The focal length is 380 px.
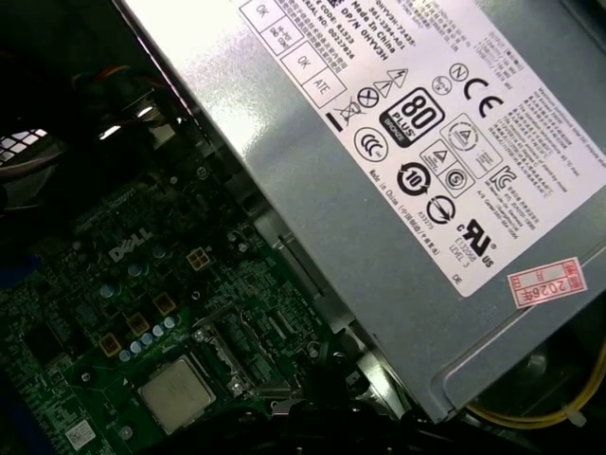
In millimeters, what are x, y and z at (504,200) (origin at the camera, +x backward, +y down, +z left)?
(-76, -7, -41)

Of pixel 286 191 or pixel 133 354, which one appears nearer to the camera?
pixel 286 191

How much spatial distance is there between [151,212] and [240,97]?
0.159 m

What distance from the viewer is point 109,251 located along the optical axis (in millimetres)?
214

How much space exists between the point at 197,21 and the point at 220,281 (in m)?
0.155

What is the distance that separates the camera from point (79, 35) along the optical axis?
122 mm

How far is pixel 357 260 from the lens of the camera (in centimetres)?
7.5

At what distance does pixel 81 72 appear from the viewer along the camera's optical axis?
0.135m

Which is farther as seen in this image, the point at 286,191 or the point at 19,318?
the point at 19,318

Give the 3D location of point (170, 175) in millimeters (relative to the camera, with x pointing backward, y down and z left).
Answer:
(-218, -33, 76)

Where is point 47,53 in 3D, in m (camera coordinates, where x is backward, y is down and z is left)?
(-0.121, -0.058, 0.083)

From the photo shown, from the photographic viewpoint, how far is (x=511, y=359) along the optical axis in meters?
0.073

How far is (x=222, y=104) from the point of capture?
0.254ft

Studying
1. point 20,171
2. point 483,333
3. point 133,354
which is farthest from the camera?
point 133,354

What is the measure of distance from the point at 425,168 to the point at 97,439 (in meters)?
0.226

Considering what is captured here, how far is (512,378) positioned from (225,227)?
19.2 centimetres

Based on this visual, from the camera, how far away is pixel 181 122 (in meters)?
0.215

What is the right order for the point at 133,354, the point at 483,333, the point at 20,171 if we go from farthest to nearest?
the point at 133,354, the point at 20,171, the point at 483,333

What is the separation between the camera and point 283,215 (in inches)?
2.97

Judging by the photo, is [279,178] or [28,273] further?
[28,273]

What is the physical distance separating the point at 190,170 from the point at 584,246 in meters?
0.194

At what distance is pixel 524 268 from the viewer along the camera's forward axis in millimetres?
75

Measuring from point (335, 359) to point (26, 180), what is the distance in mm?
170
